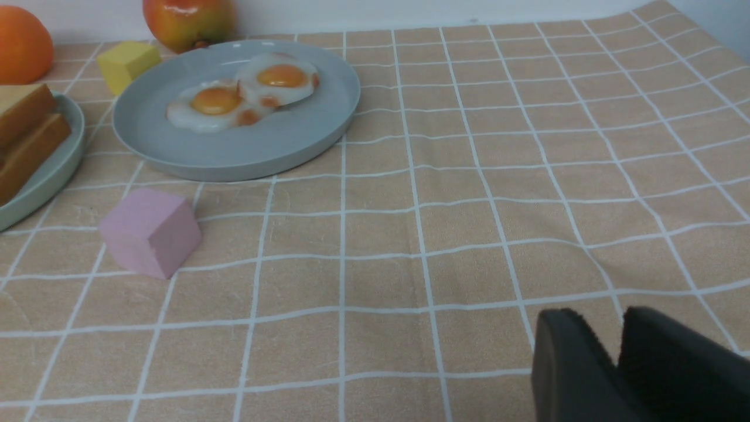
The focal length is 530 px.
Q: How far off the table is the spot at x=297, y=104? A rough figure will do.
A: 0 cm
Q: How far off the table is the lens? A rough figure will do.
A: 23 cm
